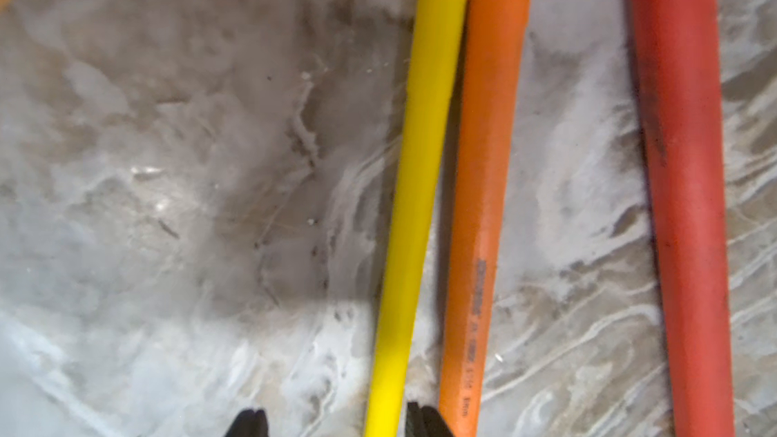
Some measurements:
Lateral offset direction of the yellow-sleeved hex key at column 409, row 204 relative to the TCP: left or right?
Right.
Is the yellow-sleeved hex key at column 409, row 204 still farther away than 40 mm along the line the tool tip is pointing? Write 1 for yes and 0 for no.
0
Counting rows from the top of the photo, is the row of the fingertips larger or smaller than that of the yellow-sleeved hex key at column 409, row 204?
Larger.
